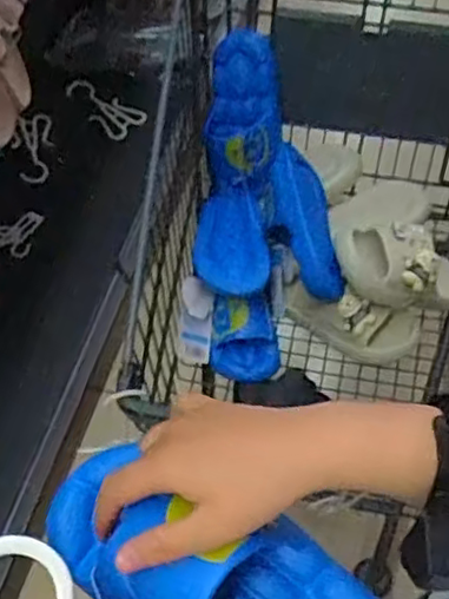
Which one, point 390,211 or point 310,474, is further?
point 390,211

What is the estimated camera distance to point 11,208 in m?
1.64

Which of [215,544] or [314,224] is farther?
[314,224]

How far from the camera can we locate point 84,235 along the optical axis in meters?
1.72

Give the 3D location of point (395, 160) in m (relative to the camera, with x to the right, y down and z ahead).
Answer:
(0.257, -0.205, 1.124)

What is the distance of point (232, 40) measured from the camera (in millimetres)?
1001

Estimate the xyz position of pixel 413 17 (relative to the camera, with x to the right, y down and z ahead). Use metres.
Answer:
(0.247, -0.365, 0.995)

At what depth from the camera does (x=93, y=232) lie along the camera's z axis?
172.1 cm

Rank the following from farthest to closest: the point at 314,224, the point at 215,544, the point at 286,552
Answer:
the point at 314,224, the point at 286,552, the point at 215,544

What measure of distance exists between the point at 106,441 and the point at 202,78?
0.51m

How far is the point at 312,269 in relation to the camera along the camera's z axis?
94.5 centimetres

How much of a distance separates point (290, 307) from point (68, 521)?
648 mm

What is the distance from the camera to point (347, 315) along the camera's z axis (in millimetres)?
958

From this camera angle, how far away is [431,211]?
1.16 metres

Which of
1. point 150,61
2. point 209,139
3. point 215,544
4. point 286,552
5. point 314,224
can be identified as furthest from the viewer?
point 150,61

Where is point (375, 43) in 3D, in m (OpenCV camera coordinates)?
(0.208, -0.349, 1.047)

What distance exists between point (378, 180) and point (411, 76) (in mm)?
153

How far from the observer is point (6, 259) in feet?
4.65

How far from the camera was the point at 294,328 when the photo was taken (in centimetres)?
103.5

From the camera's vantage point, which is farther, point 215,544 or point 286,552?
point 286,552

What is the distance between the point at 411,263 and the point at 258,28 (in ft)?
1.31

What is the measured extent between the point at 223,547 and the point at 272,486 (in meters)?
0.04

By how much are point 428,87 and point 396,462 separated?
2.732ft
